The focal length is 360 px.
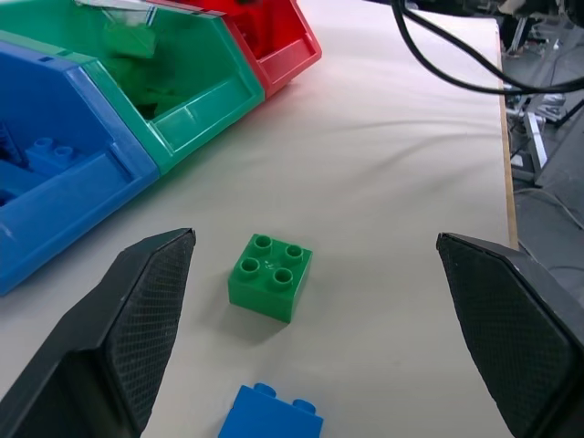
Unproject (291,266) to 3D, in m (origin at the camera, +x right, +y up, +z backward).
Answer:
(0.000, -0.022, -0.170)

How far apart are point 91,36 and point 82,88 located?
0.442 ft

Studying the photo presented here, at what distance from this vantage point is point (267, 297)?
16.1 cm

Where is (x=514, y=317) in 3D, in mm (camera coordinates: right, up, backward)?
(43, -19, -69)

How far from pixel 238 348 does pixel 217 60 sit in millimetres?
216

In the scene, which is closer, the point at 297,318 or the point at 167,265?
the point at 167,265

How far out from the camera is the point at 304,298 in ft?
0.584

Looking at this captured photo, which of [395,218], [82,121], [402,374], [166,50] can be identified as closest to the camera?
[402,374]

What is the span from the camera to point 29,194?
151 millimetres

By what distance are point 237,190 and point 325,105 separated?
14.8cm

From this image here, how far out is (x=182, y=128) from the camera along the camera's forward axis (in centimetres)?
21.8

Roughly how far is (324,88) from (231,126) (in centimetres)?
12.1

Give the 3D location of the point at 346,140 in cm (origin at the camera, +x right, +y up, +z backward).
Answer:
(4.4, 6.4, -29.2)

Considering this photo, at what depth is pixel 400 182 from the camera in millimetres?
253

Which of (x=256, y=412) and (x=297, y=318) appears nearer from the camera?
(x=256, y=412)

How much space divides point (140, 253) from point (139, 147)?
131 millimetres

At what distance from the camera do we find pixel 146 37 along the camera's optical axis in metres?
0.281

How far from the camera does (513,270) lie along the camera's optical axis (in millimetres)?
72

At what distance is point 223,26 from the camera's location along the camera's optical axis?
0.268 m

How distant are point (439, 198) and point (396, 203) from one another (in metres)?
0.032

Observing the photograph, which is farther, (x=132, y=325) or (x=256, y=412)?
(x=256, y=412)

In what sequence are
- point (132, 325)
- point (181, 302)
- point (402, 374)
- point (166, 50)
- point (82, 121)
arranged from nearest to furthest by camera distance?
1. point (132, 325)
2. point (181, 302)
3. point (402, 374)
4. point (82, 121)
5. point (166, 50)

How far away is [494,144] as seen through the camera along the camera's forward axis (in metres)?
0.303
